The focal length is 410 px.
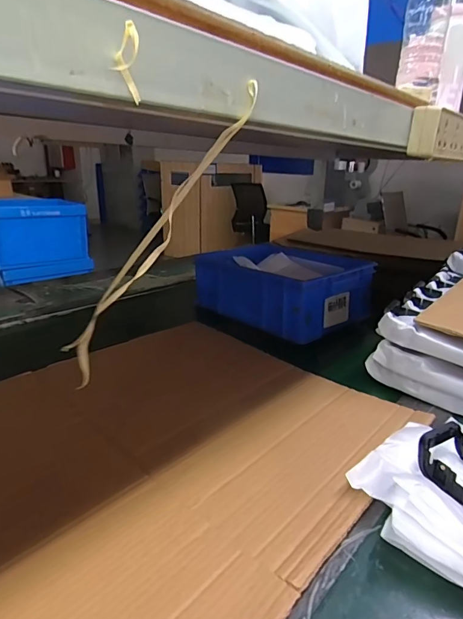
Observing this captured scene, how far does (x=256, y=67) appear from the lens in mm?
249

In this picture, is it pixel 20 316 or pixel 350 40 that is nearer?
pixel 350 40

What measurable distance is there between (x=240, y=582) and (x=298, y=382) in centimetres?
41.3

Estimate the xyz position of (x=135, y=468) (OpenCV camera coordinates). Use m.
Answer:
(-0.122, 0.202, 0.525)

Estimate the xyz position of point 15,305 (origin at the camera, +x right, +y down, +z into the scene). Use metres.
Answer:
(-0.559, -0.010, 1.085)

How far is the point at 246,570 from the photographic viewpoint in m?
0.390

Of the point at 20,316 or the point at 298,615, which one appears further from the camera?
the point at 20,316

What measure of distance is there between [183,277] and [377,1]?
1400mm

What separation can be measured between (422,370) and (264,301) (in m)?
0.362

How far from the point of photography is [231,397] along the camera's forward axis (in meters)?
0.709

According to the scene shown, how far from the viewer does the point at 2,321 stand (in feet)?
3.216

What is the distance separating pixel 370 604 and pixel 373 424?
11.93 inches

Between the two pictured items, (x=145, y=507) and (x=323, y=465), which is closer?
(x=145, y=507)

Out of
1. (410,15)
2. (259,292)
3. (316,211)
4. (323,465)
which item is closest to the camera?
(323,465)

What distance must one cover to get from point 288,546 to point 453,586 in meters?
0.158

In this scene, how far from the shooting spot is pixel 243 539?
1.397 ft

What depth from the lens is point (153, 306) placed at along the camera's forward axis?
3.809 ft

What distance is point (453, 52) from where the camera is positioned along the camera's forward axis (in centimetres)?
68.1

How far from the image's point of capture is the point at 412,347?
2.246ft

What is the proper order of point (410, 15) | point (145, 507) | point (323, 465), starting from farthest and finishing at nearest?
point (410, 15) > point (323, 465) > point (145, 507)

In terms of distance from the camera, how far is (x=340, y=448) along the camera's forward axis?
585 millimetres

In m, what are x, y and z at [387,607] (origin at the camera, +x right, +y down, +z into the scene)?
(0.144, 0.274, 0.368)

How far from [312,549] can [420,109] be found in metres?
0.480
